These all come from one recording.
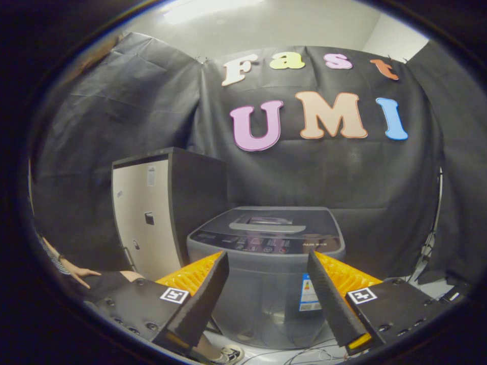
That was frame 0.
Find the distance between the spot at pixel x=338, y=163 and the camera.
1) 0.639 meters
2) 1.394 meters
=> 1) 0.639 meters
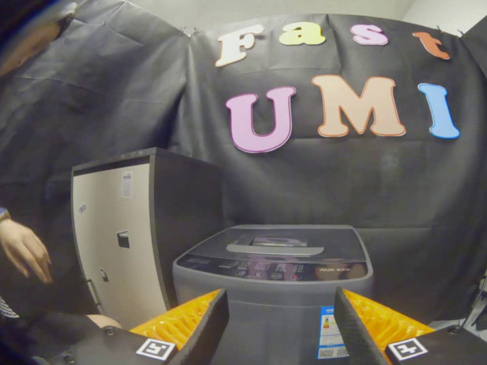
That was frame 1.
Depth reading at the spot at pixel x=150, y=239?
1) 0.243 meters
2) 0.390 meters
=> 2) 0.390 meters
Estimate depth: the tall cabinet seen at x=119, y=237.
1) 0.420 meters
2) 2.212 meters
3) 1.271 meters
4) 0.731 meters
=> 1) 0.420 meters
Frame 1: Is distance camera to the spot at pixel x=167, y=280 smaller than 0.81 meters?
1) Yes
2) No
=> 1) Yes
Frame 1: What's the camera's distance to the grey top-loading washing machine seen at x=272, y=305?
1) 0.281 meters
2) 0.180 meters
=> 1) 0.281 meters
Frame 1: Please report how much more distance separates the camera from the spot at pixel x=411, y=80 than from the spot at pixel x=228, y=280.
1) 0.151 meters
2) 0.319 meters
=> 2) 0.319 meters
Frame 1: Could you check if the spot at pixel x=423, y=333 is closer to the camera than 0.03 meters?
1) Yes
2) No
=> 2) No
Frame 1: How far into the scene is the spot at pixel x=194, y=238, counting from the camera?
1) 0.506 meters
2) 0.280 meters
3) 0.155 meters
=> 1) 0.506 meters
